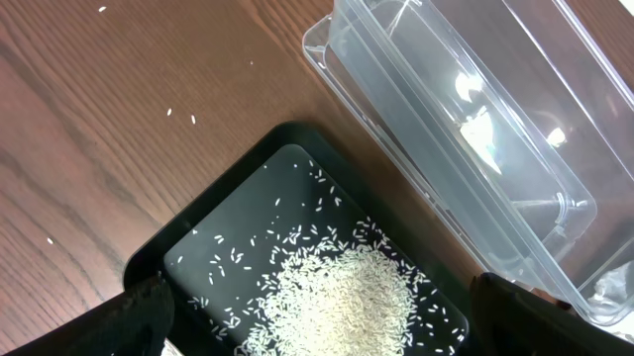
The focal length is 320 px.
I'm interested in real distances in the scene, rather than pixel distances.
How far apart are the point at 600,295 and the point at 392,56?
0.986 ft

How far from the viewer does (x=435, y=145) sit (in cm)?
24.0

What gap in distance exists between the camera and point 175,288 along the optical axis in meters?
0.268

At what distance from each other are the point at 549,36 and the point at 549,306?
15.95 inches

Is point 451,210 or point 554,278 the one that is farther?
point 451,210

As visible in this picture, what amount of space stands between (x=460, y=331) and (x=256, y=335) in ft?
0.616

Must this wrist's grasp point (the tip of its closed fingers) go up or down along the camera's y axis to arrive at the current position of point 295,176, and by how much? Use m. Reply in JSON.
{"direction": "up", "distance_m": 0.036}

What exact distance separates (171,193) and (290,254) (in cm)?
11.7

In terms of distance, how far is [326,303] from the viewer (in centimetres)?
28.3

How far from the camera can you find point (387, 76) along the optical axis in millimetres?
227

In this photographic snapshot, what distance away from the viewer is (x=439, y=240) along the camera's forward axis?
1.006ft

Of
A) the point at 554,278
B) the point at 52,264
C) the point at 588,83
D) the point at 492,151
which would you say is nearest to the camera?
the point at 554,278

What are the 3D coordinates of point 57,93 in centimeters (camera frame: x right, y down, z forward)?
(-22.7, -7.4, 27.6)

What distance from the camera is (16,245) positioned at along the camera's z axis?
0.849 ft

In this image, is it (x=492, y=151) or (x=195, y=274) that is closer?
(x=195, y=274)

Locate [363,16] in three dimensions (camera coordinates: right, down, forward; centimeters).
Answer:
(2.8, -10.6, 20.8)

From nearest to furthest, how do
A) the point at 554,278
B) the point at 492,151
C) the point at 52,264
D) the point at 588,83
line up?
the point at 554,278 → the point at 52,264 → the point at 492,151 → the point at 588,83

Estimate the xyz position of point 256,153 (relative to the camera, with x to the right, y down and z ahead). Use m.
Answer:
(-0.055, -0.022, 0.280)

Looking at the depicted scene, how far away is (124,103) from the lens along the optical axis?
0.926 feet

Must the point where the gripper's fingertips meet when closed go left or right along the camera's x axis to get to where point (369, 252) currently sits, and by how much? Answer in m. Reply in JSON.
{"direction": "right", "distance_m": 0.046}

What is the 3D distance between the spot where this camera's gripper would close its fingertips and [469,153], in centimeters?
15.8

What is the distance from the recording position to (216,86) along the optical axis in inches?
11.61

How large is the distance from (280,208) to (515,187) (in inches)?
9.36

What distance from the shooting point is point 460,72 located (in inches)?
13.11

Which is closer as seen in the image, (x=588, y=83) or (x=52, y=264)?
(x=52, y=264)

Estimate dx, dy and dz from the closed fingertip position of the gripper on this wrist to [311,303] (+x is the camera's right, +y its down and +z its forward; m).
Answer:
(-0.006, 0.075, 0.186)

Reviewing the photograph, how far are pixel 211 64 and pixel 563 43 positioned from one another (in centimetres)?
38.3
